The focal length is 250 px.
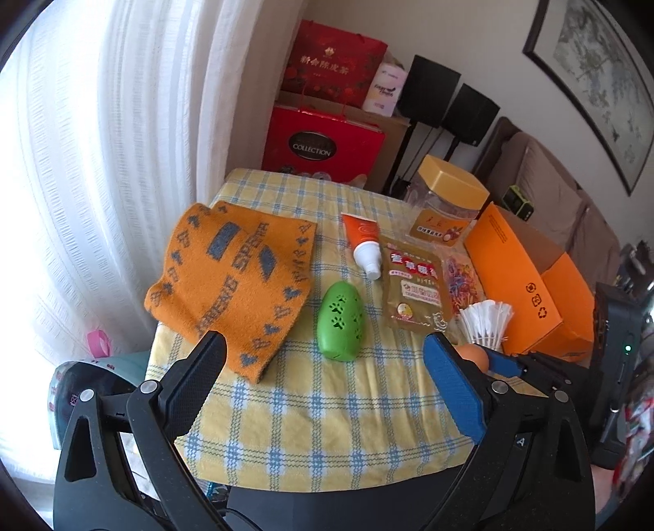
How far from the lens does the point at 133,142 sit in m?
0.21

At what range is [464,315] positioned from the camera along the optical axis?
0.25 meters

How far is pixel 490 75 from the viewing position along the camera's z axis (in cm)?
69.7

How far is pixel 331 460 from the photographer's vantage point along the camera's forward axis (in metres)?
0.14

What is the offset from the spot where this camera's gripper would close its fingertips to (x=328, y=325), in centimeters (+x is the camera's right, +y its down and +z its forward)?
(0.3, 1.5, 6.8)

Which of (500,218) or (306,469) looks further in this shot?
(500,218)

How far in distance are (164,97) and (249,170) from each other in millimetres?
195

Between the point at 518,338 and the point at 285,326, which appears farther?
the point at 518,338

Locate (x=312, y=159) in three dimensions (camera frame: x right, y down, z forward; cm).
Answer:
(-3.3, -25.9, 59.1)

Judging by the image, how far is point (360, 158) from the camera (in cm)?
59.4

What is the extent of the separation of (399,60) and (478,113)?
1.143 ft

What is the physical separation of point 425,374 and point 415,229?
0.598 ft

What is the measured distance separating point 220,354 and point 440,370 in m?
0.09

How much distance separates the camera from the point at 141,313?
0.38m

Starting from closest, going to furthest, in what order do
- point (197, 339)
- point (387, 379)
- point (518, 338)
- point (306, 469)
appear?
point (306, 469), point (197, 339), point (387, 379), point (518, 338)

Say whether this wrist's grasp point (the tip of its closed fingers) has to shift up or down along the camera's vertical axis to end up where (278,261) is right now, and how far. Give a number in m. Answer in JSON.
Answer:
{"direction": "up", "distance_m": 0.037}

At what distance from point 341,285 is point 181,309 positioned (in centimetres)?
14.4

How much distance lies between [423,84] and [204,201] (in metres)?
0.71

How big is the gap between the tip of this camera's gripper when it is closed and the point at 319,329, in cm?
7.2

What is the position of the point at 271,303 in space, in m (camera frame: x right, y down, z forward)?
(-0.043, 0.032, 0.196)

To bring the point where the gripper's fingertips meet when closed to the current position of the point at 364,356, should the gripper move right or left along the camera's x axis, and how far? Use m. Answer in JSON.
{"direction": "right", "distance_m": 0.035}

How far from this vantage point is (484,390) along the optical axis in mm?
65

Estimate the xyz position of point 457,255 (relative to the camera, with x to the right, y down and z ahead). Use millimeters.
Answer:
(218, -13, 377)

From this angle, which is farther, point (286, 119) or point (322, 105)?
point (322, 105)

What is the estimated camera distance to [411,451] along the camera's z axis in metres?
0.15

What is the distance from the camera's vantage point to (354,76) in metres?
0.51

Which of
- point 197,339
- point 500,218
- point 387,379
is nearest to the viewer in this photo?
point 197,339
